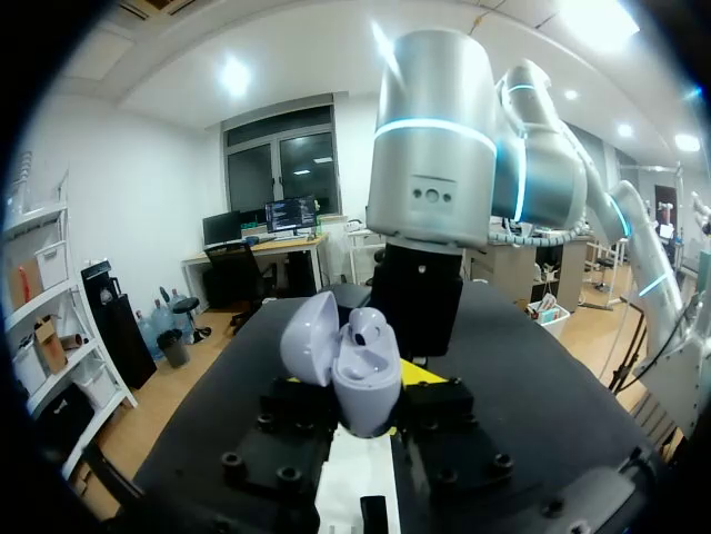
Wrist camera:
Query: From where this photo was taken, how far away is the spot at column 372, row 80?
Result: roughly 2.005m
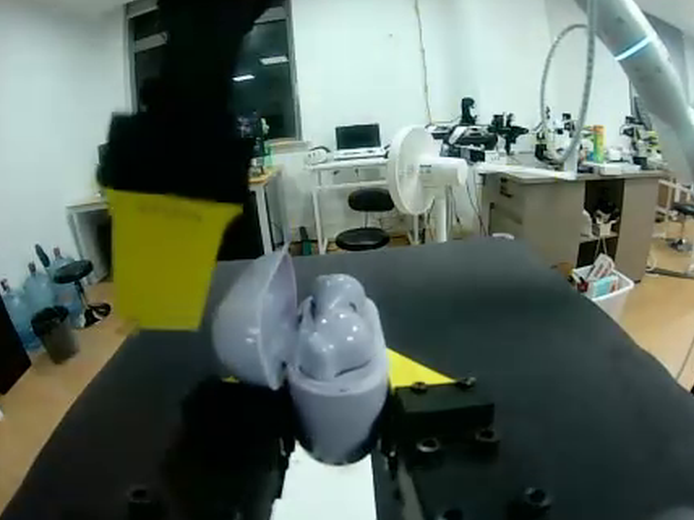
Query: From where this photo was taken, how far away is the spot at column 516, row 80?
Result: roughly 2.304m
